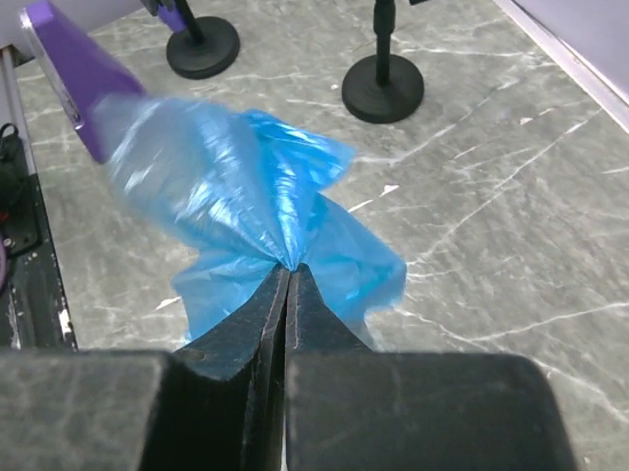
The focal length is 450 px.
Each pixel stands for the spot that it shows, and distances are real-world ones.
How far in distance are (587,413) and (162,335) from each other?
44.9cm

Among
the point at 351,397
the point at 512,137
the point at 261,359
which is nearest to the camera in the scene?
the point at 351,397

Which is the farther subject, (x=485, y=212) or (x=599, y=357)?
(x=485, y=212)

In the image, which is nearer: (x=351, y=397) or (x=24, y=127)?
(x=351, y=397)

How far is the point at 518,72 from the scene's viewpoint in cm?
59.4

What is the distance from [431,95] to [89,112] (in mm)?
445

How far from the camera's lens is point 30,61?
2.498 ft

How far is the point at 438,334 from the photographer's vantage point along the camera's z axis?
48.3 centimetres

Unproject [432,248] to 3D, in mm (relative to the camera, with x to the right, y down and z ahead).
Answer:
(135, 15, 519)

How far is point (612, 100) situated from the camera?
0.56 meters

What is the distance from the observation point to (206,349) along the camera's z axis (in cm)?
8.0

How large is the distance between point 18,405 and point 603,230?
1.909ft

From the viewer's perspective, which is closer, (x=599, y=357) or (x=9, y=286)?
(x=599, y=357)

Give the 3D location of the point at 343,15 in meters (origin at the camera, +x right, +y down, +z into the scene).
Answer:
(0.044, -0.336, 0.671)

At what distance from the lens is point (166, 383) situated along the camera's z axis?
34 millimetres

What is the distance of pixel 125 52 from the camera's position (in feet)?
2.31

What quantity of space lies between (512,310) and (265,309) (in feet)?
1.46

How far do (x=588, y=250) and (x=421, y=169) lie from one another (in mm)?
205

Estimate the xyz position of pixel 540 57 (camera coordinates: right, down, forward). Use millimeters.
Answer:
(305, -240, 598)

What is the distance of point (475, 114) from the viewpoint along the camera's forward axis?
578 mm

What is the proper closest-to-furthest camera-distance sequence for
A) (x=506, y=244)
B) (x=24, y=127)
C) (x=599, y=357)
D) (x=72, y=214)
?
(x=599, y=357), (x=506, y=244), (x=72, y=214), (x=24, y=127)

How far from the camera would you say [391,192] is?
551 mm

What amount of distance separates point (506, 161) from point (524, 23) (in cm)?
23.3
